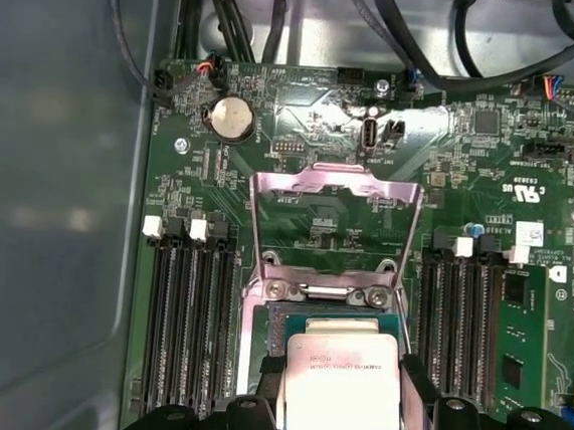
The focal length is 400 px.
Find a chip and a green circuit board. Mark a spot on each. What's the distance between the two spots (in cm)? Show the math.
Chip: pixel (513, 368), depth ≈ 16.4 cm
Green circuit board: pixel (499, 160), depth ≈ 19.2 cm
Gap across the image ≈ 9.0 cm
Depth gap = 19.2 − 16.4 = 2.8 cm
Distance = √(gap across the image² + depth gap²) = √(9.0² + 2.8²) = 9.4 cm
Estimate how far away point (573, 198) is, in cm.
19.0
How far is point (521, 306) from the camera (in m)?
0.164
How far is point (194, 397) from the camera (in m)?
0.181
